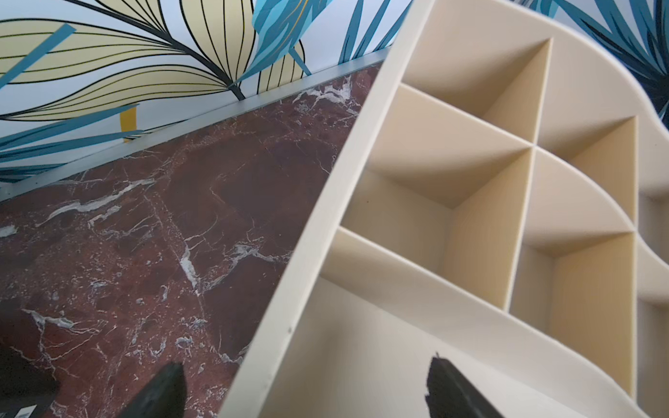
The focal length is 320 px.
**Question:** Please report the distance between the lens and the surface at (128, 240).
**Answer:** 34.7 cm

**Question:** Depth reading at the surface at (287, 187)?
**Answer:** 40.2 cm

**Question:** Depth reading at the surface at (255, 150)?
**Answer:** 41.3 cm

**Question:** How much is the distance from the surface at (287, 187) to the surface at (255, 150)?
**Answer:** 6.5 cm

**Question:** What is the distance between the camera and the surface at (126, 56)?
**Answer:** 31.8 cm

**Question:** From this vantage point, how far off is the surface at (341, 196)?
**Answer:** 8.9 cm

